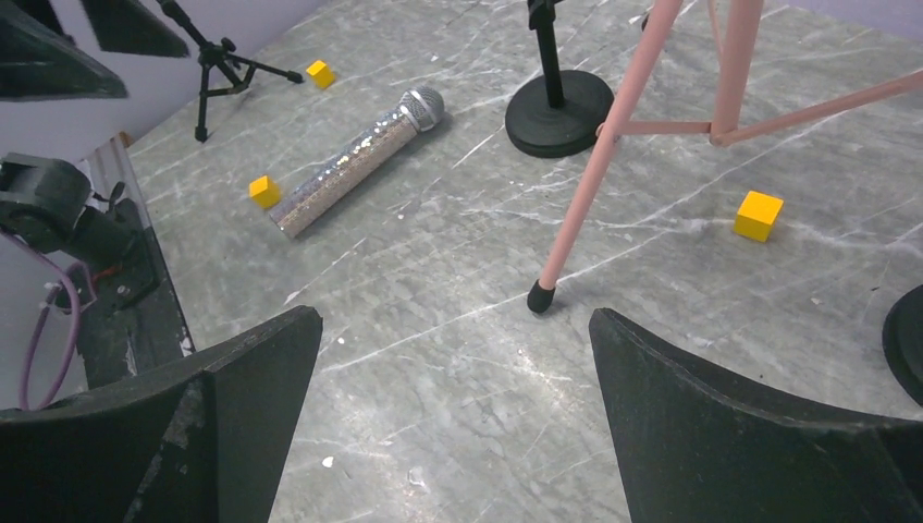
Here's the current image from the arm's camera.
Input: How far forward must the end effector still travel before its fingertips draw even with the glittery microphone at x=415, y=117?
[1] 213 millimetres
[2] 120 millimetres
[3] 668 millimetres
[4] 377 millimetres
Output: 4
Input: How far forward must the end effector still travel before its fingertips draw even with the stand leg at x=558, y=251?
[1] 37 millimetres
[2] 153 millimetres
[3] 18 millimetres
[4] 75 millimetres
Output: 2
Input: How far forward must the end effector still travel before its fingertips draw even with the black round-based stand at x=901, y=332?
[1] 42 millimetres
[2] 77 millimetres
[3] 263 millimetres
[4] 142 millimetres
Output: 2
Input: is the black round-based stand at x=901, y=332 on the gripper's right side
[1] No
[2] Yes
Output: 2
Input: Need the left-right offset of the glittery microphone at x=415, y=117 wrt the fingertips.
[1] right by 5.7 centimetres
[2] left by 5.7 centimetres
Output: 2
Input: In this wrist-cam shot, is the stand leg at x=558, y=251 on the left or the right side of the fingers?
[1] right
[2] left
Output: 1
